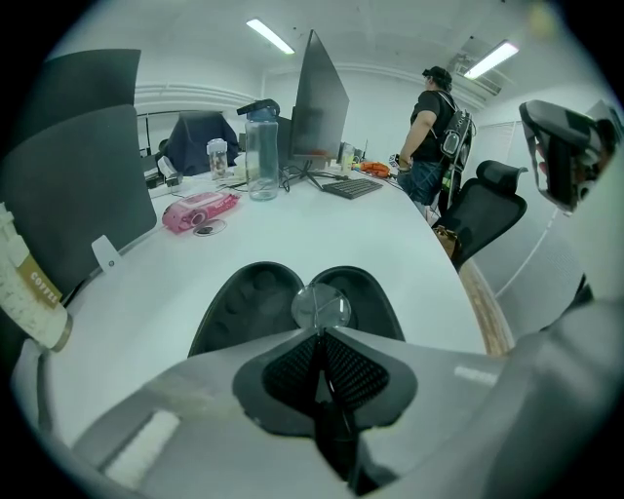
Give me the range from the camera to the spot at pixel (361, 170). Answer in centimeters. I'd estimate 107.7 cm.
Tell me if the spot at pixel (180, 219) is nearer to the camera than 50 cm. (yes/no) yes
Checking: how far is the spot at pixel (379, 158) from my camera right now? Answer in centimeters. It's about 238.8 cm away.
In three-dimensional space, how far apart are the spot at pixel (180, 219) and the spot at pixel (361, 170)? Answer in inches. Looks like 48.5 in.
